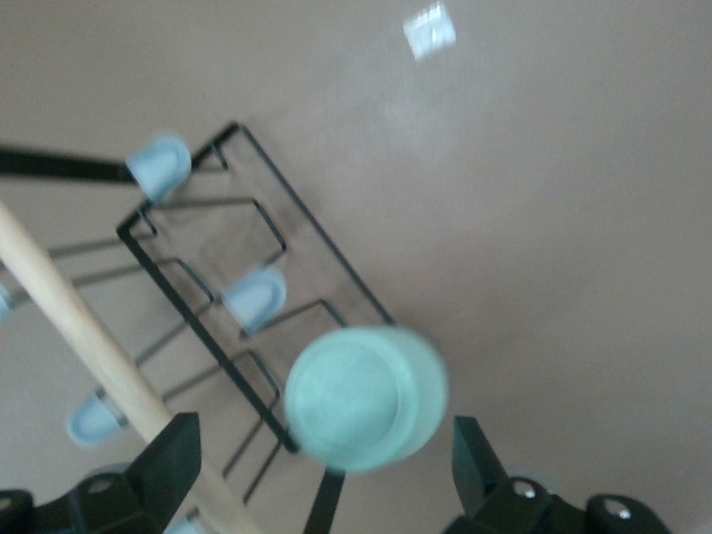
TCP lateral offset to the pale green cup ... right by 1.5cm
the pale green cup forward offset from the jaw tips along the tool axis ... 5.1cm
